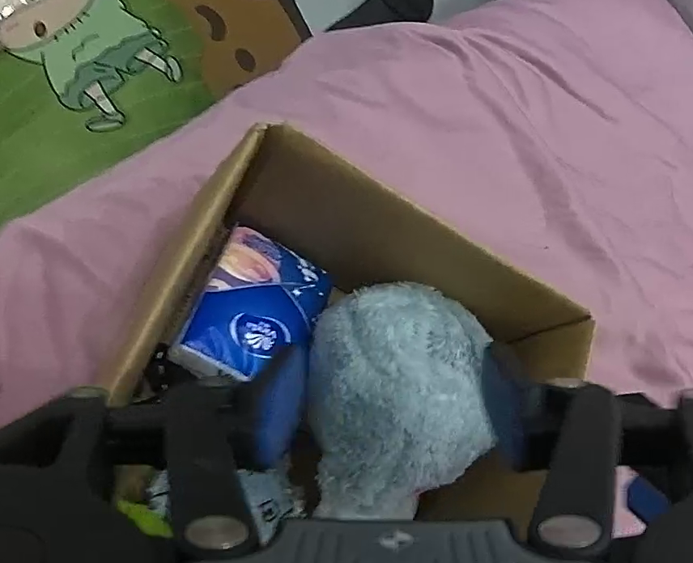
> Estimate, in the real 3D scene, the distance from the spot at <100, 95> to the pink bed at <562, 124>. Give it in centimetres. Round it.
60 cm
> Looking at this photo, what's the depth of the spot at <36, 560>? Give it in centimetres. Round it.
5 cm
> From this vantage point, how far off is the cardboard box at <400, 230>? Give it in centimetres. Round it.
22 cm
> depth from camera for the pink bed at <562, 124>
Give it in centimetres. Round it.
38 cm
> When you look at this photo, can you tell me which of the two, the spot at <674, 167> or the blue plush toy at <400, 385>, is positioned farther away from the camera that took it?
The spot at <674, 167>
